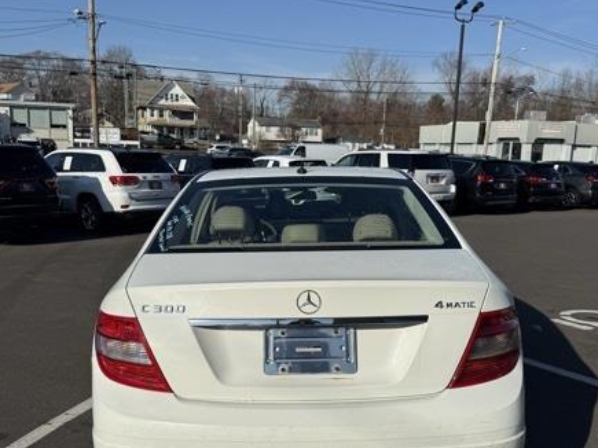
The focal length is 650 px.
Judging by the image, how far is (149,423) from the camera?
245 centimetres

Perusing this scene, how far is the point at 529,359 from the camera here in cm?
526

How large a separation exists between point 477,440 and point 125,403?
1.36m

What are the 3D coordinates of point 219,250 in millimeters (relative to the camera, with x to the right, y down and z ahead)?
(-373, 126, 3056)

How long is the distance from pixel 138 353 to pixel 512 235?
44.3ft

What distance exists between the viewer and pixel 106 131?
6376 cm

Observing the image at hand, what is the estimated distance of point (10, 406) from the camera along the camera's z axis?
4.28m

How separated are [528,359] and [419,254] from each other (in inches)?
111

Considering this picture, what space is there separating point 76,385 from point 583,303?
18.8ft

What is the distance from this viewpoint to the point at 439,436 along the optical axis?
244cm

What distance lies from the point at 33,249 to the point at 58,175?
328cm

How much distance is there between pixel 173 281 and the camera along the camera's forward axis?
8.50 feet

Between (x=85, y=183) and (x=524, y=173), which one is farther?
(x=524, y=173)

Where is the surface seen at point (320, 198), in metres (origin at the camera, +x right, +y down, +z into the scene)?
(0.14, -0.15, 4.03)

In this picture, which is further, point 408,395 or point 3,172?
point 3,172

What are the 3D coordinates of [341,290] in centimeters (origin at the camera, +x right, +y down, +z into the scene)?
(16, 25, 247)

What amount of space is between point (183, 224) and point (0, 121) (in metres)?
69.9

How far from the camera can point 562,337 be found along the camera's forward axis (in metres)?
6.01

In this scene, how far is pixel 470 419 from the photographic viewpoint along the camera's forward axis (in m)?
2.46

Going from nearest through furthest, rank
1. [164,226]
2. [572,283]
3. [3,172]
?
[164,226] → [572,283] → [3,172]

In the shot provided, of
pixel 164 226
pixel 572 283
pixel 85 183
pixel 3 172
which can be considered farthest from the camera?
pixel 85 183

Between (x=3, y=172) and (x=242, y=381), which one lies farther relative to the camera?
(x=3, y=172)

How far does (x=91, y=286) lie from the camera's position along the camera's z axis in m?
8.22
